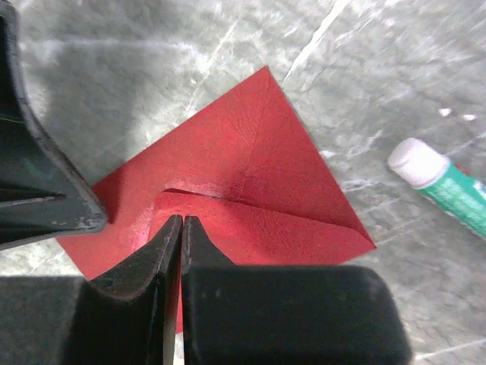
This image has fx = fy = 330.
The axial distance from the jaws to the small round white cap at pixel column 414, row 161 is 1.9 cm.
The hand is nearer to either the green-and-white glue stick at pixel column 455, row 190 or the envelope at pixel column 234, row 170, and that one is the envelope.
